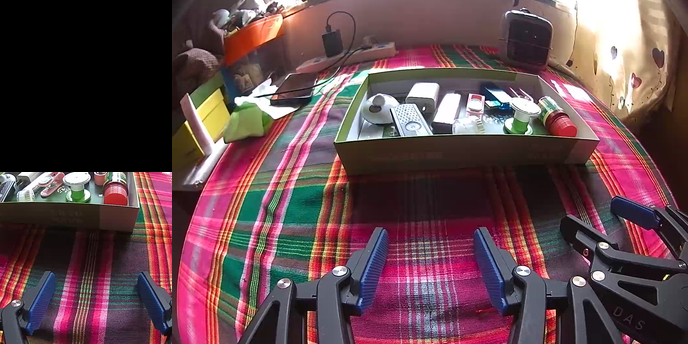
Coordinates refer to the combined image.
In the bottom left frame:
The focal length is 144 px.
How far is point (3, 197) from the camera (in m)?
0.164
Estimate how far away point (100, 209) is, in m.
0.133
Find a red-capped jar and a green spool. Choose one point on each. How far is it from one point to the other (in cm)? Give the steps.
Red-capped jar: at (116, 191), depth ~ 15.2 cm
Green spool: at (76, 188), depth ~ 16.7 cm
Gap in the image plane ~ 4.6 cm
Depth gap = 16.7 - 15.2 = 1.5 cm
Total distance = sqrt(gap in the image plane**2 + depth gap**2) = sqrt(4.6**2 + 1.5**2) = 4.8 cm
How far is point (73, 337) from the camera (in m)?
0.092
